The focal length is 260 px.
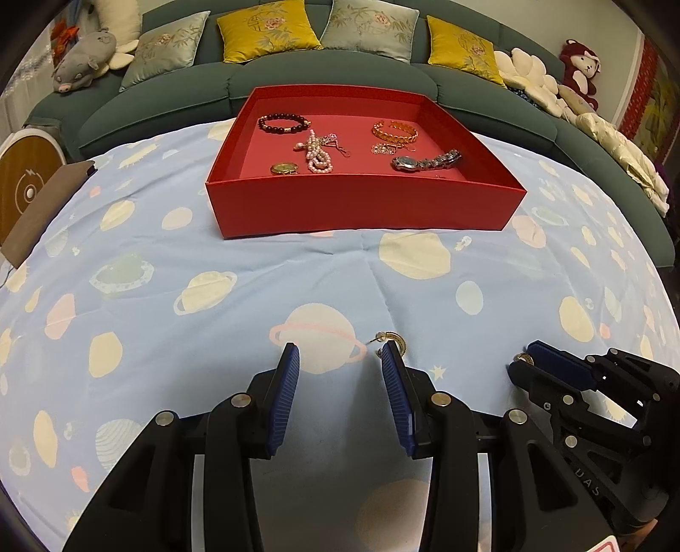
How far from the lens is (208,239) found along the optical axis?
174 millimetres

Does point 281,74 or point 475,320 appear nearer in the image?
point 475,320

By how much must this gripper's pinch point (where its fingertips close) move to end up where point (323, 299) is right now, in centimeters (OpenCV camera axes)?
(-1.0, -2.6, 2.4)

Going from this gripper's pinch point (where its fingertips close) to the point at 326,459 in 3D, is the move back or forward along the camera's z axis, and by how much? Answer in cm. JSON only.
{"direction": "back", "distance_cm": 2.4}

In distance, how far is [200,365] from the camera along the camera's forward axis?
12.5 centimetres

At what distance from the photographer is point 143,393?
0.358ft

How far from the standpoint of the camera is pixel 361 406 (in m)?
0.123

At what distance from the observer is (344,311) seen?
0.152 m

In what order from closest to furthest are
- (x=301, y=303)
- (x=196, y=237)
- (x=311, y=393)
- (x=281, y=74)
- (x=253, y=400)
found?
(x=253, y=400) → (x=311, y=393) → (x=301, y=303) → (x=196, y=237) → (x=281, y=74)

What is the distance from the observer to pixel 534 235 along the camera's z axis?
0.214m

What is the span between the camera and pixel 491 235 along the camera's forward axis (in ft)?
0.664

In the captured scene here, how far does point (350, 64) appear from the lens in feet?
2.145

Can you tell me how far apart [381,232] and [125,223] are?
0.231 metres

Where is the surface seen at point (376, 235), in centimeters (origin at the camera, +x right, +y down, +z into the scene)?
(2.5, -3.5, 18.5)

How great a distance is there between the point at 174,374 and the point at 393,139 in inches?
12.35

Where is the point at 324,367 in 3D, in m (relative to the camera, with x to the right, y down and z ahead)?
(-0.009, 0.043, 0.133)

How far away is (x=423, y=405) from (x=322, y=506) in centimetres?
7.5

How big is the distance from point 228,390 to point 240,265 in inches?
3.18

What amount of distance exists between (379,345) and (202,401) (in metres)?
0.102

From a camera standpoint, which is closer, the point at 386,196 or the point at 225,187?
the point at 225,187

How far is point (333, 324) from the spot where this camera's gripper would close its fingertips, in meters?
0.022

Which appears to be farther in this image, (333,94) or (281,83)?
(281,83)

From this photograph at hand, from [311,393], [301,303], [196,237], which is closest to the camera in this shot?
[311,393]

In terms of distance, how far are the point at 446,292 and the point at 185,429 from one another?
0.533ft

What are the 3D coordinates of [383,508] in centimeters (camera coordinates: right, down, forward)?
(2.0, 10.9, 9.3)

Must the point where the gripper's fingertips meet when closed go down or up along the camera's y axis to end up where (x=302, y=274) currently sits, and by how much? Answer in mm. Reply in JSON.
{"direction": "up", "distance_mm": 42}

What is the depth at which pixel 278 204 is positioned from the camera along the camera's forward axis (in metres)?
0.157
